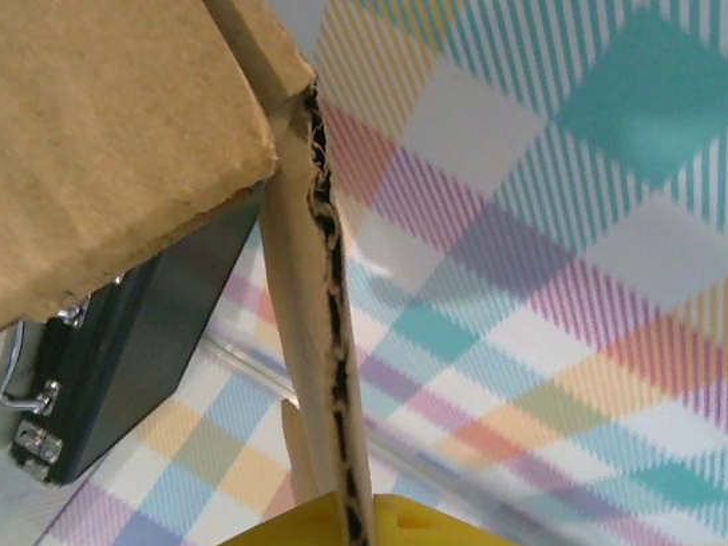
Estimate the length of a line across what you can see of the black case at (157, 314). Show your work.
Real span ≈ 29.2 cm
Endpoints: (12, 445), (251, 230)
Span in the image = √((251 - 12)² + (445 - 230)²) = 321 px
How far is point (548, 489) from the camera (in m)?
0.811
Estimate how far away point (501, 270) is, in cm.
48.8
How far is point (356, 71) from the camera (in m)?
0.393
